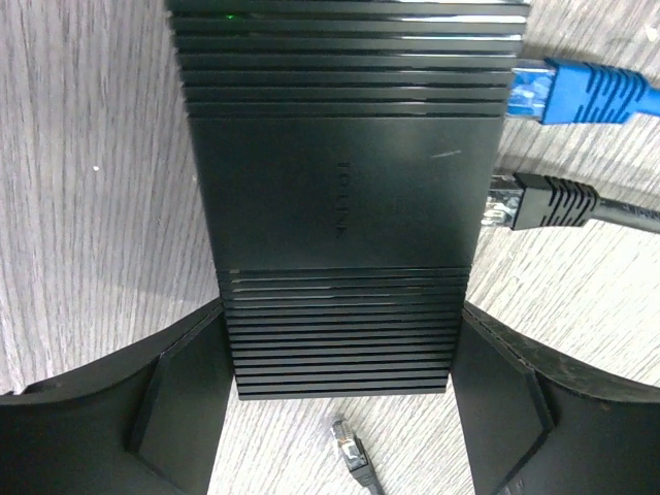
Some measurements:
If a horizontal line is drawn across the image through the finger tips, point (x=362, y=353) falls below it.
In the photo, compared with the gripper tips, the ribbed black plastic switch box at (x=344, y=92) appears higher.
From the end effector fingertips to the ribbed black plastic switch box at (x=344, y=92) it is 8.0 centimeters.
